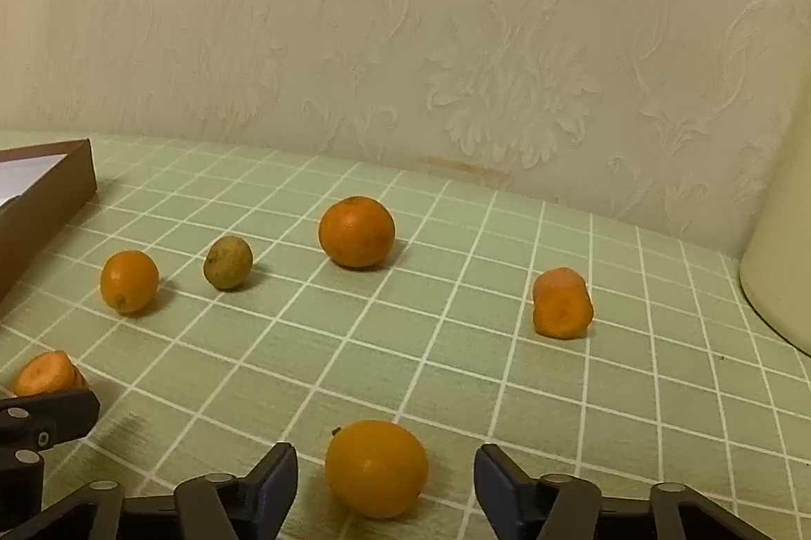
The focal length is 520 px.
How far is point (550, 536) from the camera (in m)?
0.075
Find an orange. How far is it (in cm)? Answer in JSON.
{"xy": [358, 227], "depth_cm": 27.8}
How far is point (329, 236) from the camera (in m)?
0.284
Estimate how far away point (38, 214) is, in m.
0.286
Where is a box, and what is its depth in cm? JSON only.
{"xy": [33, 186], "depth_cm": 27.3}
